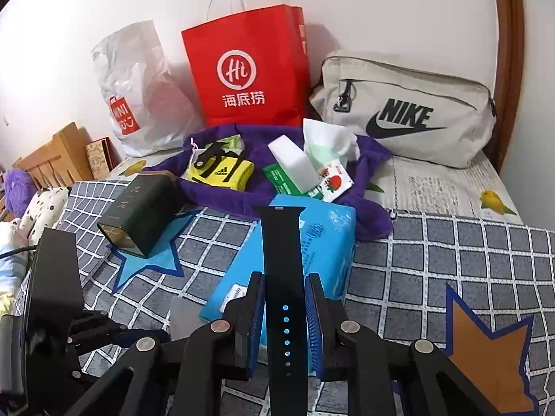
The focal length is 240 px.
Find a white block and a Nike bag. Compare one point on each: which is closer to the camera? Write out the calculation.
White block: pixel (292, 162), depth ≈ 29.0 cm
Nike bag: pixel (407, 107), depth ≈ 34.0 cm
Depths: 29.0 < 34.0
Closer to the camera: white block
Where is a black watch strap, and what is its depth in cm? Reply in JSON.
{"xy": [284, 297], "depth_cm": 11.2}
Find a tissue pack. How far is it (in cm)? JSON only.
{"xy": [320, 249], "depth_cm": 19.9}
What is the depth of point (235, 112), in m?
0.48
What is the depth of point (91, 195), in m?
0.43
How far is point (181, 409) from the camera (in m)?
0.04
